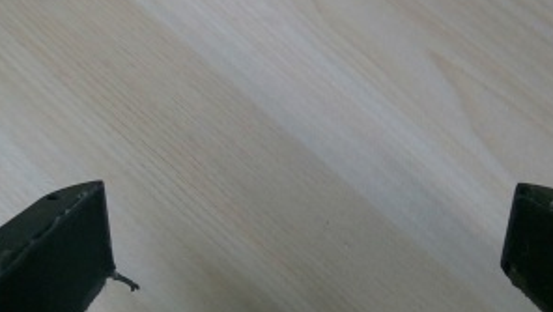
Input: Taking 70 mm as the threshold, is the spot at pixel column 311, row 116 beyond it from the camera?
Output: Yes
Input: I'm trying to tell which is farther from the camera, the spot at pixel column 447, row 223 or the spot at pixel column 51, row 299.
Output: The spot at pixel column 447, row 223
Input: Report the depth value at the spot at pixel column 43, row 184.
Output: 142 mm
